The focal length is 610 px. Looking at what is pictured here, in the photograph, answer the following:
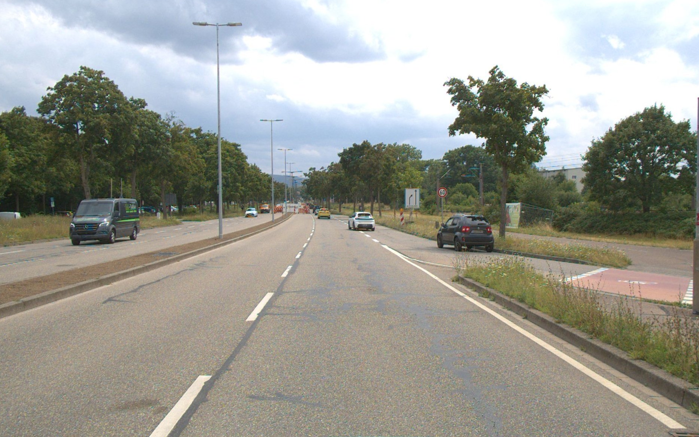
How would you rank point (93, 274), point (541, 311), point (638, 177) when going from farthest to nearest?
point (638, 177) > point (93, 274) > point (541, 311)

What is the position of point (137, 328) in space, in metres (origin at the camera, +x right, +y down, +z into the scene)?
(-2.78, 1.37, 7.95)

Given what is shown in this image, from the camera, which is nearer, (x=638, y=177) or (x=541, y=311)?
(x=541, y=311)

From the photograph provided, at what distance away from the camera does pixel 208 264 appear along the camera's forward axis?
17.5 metres

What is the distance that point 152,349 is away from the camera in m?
6.83

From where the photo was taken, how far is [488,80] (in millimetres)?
28993

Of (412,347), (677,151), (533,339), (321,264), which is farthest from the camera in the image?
(677,151)

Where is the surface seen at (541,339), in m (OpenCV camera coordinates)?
(2.40, 1.44, 7.56)

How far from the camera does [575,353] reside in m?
6.77

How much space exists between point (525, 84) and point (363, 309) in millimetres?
22739

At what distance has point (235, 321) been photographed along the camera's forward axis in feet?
27.9

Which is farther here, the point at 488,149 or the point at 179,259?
the point at 488,149

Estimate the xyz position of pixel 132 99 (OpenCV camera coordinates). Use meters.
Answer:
(-20.63, -10.82, 57.65)

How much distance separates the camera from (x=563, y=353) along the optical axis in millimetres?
6730

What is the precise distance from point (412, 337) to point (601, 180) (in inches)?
2464

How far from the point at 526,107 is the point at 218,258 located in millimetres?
16811

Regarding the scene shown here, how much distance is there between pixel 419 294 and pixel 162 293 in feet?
15.8

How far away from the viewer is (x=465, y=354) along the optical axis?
6628 millimetres

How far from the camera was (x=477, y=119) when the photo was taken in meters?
28.7

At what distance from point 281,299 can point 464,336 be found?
13.4 ft

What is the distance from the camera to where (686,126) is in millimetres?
57930

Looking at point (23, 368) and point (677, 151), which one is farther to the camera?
point (677, 151)

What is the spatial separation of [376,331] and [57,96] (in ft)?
153
